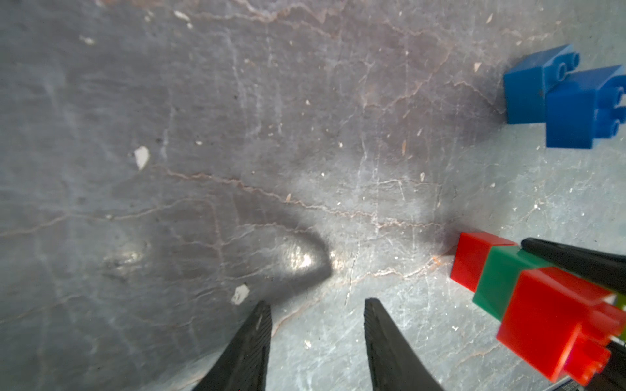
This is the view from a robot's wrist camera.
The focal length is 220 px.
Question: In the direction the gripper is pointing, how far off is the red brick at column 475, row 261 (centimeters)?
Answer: 4.1

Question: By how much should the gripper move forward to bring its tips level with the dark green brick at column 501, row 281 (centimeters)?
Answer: 2.1

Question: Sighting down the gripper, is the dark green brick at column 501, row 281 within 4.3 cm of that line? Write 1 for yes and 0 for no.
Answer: 0

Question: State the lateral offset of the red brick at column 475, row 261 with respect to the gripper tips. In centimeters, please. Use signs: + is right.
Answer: 10.1

